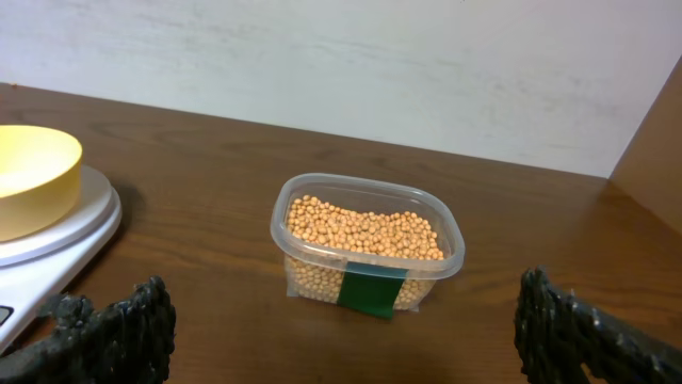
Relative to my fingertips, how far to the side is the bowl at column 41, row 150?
Left: 10.5 inches
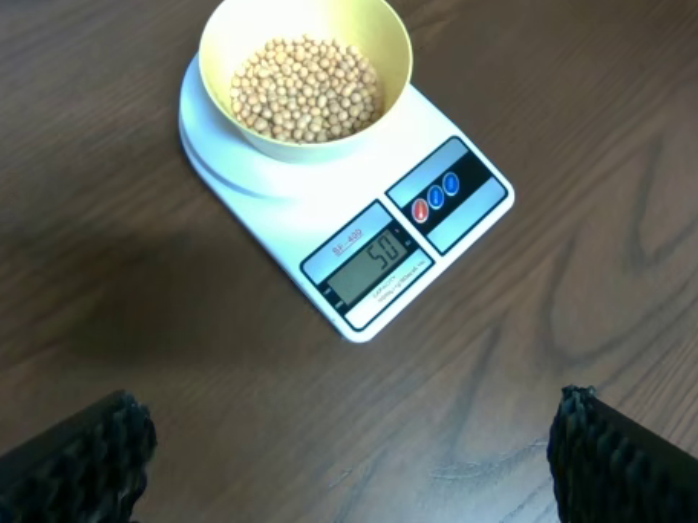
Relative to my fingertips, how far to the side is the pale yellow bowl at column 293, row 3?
Left: 1.6 inches
